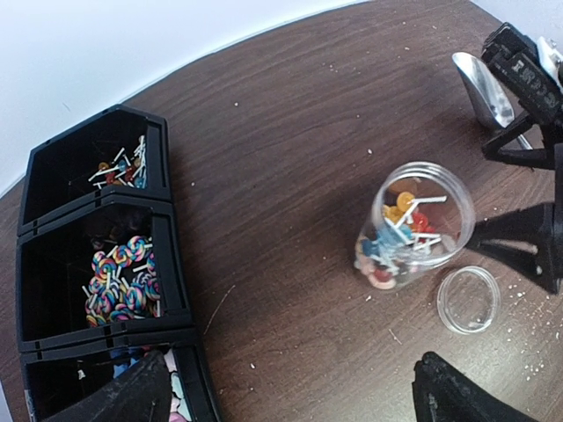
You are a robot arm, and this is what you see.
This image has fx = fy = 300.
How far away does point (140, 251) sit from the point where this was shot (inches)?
It's about 10.9 inches away.
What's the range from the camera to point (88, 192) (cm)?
Point (88, 192) sits about 32.6 centimetres away.
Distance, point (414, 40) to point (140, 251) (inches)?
Roughly 19.7 inches in a straight line.
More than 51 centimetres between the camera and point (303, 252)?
No.
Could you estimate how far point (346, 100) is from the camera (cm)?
Close to 34.8 centimetres.
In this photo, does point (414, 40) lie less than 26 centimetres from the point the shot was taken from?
No.
